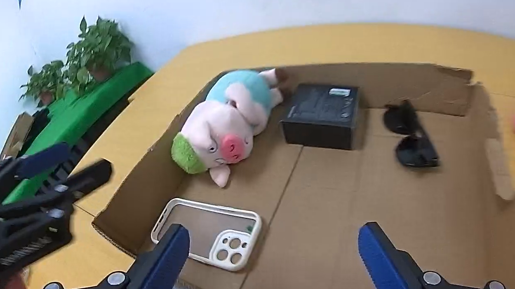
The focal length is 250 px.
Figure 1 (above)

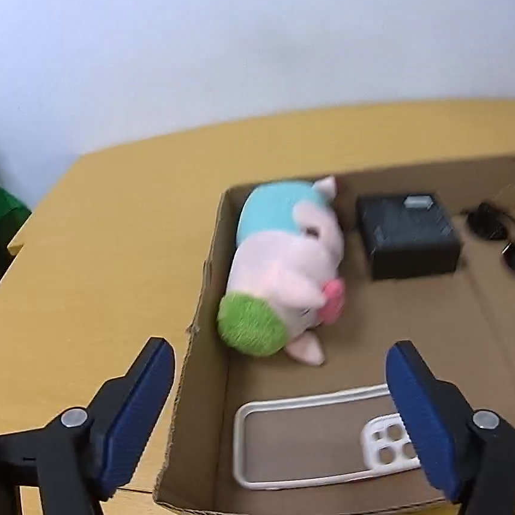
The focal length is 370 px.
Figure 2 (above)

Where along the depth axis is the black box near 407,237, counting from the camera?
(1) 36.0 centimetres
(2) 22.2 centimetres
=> 1
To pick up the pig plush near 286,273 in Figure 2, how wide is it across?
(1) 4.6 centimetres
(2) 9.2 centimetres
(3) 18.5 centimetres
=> 2
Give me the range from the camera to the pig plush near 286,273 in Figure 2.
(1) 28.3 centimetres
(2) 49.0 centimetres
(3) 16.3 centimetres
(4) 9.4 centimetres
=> 1
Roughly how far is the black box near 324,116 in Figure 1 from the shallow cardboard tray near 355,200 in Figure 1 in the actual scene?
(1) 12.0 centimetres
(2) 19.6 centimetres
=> 1
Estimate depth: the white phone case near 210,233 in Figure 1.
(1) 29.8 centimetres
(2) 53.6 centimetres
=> 1
